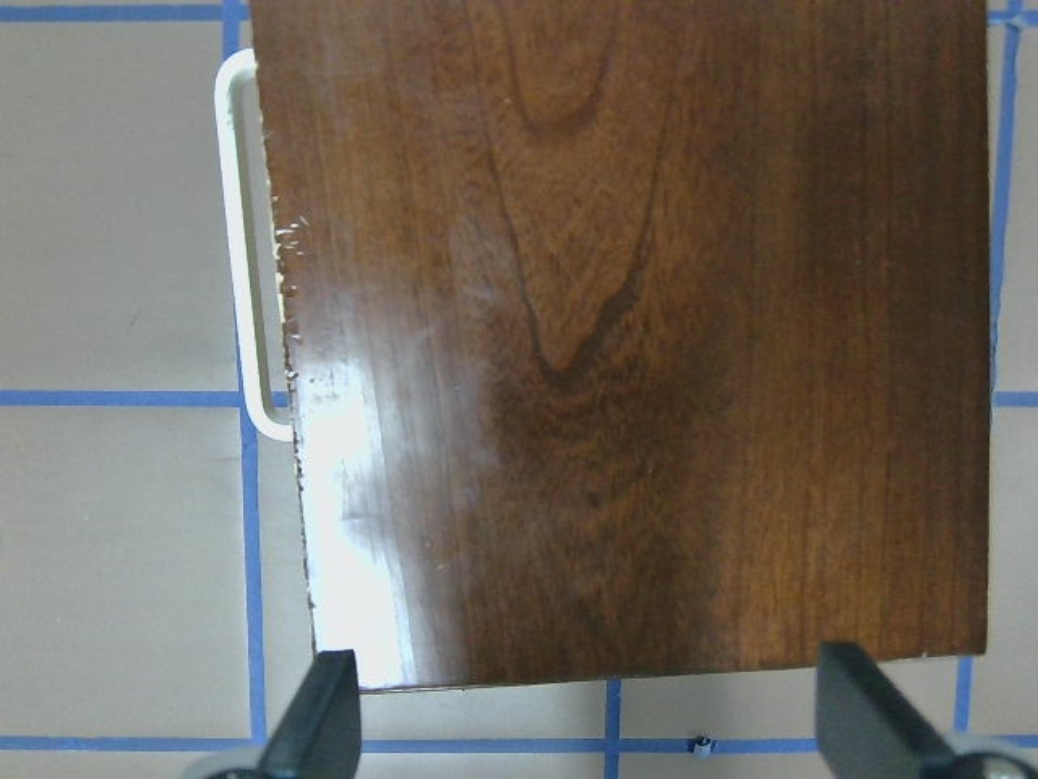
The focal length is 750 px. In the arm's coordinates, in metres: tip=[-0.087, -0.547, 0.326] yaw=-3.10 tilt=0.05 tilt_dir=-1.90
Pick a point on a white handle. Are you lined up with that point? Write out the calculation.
White handle: pixel (235, 73)
Where the gripper would land: (553, 525)
Offset right in the picture ≈ -0.127 m
Offset up in the picture ≈ 0.182 m
Picture right, in the arm's axes = (cos(yaw), sin(yaw)) = (cos(-3.10), sin(-3.10)) = (-0.999, -0.042)
Picture up, in the arm's axes = (-sin(yaw), cos(yaw)) = (0.042, -0.999)
Move = offset right × picture right + offset up × picture up = -0.127 × (-0.999, -0.042) + 0.182 × (0.042, -0.999) = (0.135, -0.176) m
New position = tip + move = (-0.087, -0.547) + (0.135, -0.176) = (0.048, -0.723) m
Length of the move = √(0.135² + (-0.176)²) = 0.222 m
Lined up (within 0.02 m)? 0.222 ≥ 0.02, so no
